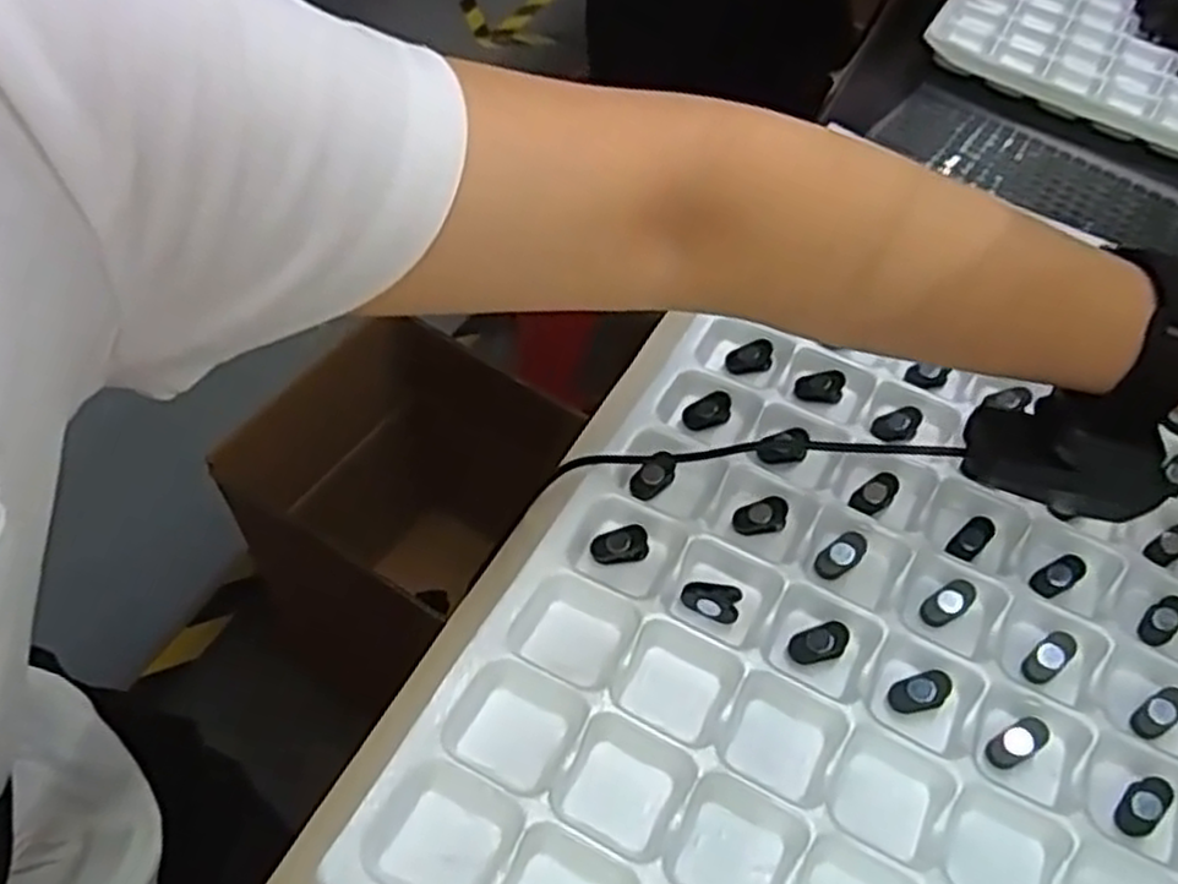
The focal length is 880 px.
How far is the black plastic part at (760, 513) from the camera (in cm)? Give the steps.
Edges: (731, 521), (788, 512)
Physical span ≈ 2.4 cm
Span in the image = √((788 - 731)² + (521 - 512)²) = 58 px
Distance = focal length × physical span / span in the image = 880 × 2.4 / 58 = 36.4 cm
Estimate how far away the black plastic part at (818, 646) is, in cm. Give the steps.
Edges: (786, 654), (849, 635)
Physical span ≈ 2.5 cm
Span in the image = √((849 - 786)² + (654 - 635)²) = 66 px
Distance = focal length × physical span / span in the image = 880 × 2.5 / 66 = 33.3 cm
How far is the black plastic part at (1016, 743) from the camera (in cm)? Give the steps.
Edges: (987, 763), (1046, 725)
Physical span ≈ 2.6 cm
Span in the image = √((1046 - 987)² + (763 - 725)²) = 70 px
Distance = focal length × physical span / span in the image = 880 × 2.6 / 70 = 32.7 cm
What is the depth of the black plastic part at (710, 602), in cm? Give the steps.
Edges: (679, 595), (739, 607)
Physical span ≈ 2.4 cm
Span in the image = √((739 - 679)² + (607 - 595)²) = 61 px
Distance = focal length × physical span / span in the image = 880 × 2.4 / 61 = 34.6 cm
